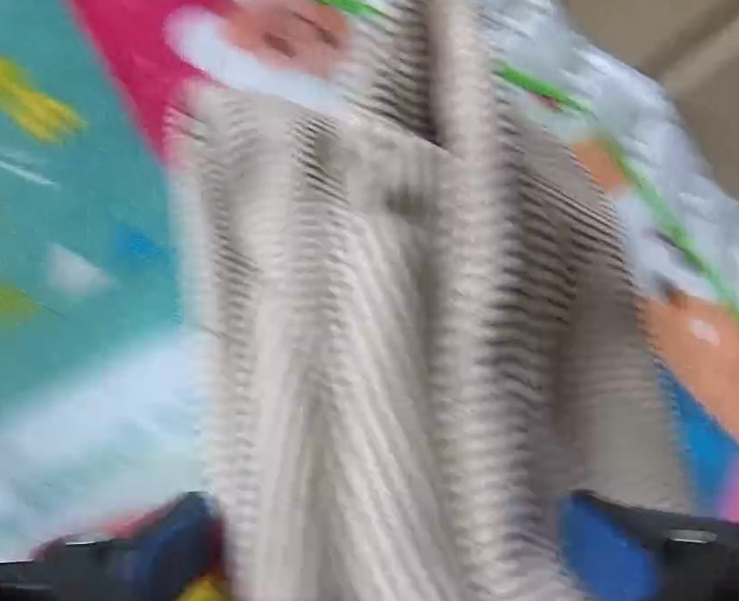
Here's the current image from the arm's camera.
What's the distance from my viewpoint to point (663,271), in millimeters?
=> 377 mm
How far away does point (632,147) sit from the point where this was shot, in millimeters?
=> 486 mm
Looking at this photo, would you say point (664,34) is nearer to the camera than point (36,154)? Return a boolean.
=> false
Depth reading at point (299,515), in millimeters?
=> 118 mm
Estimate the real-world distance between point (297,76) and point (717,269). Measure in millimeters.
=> 357 mm
